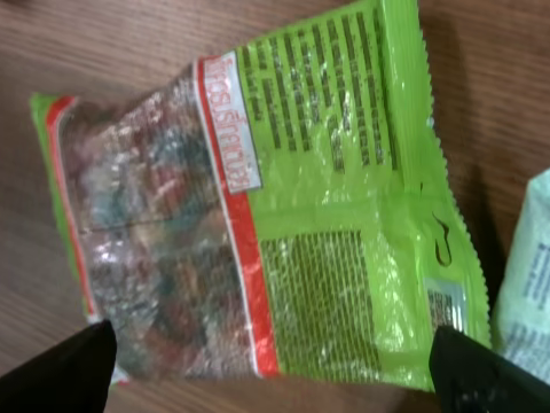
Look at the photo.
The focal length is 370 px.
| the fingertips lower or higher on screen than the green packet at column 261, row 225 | lower |
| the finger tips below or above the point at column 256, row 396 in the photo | above |
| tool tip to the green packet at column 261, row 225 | 4.3 cm |
